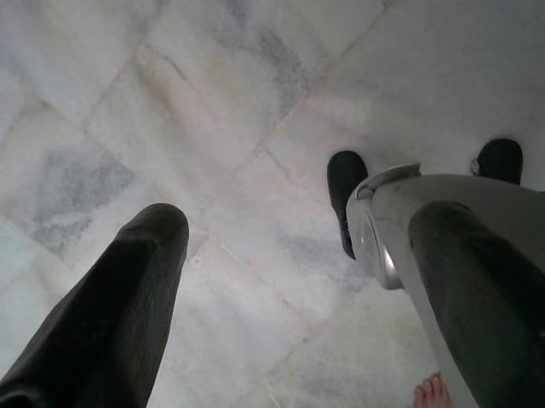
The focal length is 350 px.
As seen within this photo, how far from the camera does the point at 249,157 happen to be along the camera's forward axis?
0.599 meters

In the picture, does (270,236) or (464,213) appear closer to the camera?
(464,213)

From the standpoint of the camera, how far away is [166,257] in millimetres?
79

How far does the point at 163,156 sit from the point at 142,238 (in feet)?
1.868

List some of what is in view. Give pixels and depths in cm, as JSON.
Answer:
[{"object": "tiled floor", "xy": [255, 101], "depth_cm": 58.1}]

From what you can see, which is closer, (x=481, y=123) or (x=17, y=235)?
(x=481, y=123)

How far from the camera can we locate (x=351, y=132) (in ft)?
1.886

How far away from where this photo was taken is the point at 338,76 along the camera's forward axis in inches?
22.10

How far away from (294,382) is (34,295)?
21.70 inches

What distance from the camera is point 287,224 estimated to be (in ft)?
2.012

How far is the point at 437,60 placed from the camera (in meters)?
0.543

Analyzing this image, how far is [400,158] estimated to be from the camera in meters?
0.575

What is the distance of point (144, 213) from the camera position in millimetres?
91

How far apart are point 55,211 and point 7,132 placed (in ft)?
0.555

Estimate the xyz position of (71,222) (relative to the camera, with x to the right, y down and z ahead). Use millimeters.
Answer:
(-392, 39, 656)

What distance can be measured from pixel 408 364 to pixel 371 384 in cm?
7.9

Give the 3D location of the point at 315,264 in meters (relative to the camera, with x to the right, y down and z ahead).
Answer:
(0.073, 0.113, 0.620)

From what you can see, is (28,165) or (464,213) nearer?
(464,213)
